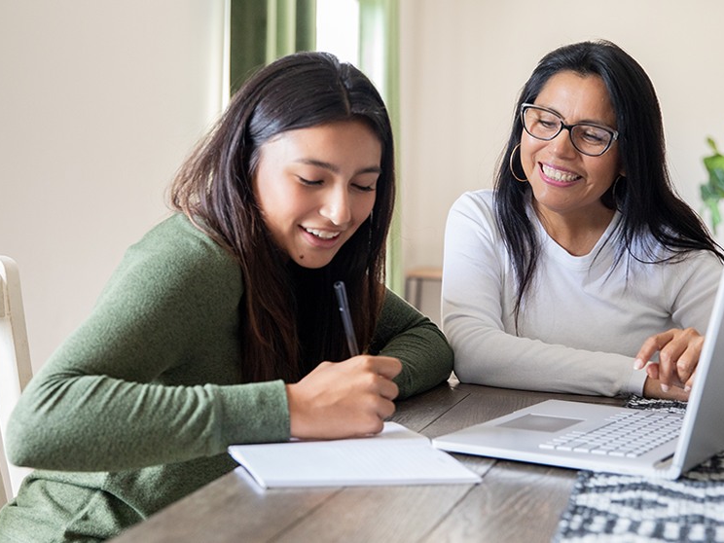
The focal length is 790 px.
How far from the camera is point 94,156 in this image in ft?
7.07

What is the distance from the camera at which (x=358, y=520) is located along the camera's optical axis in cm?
61

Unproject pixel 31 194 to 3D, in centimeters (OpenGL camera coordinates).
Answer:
(-82, 19, -193)

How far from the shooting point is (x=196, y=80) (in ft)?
8.45

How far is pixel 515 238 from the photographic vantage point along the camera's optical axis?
152cm

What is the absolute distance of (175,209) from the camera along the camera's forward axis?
43.1 inches

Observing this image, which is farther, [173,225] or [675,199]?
[675,199]

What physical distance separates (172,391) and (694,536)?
0.48 meters

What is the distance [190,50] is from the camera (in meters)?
2.54

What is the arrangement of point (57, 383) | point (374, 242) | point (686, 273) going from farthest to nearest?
point (686, 273), point (374, 242), point (57, 383)

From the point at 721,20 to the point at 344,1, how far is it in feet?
6.20

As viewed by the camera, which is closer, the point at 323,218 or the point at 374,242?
the point at 323,218

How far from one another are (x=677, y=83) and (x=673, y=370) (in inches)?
135

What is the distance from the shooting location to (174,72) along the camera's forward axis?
2.47m

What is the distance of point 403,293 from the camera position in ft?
14.2

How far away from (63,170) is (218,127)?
1126 mm

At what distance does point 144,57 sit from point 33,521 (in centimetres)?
170

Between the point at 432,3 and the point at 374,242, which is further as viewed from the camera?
the point at 432,3

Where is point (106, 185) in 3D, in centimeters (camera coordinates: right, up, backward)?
(-72, 24, -221)

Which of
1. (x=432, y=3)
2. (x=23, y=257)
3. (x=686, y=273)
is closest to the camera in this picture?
(x=686, y=273)

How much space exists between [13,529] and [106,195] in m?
1.42

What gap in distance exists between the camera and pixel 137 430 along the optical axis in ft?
2.45

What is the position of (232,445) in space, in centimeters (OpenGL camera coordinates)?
(-13, -17, -79)
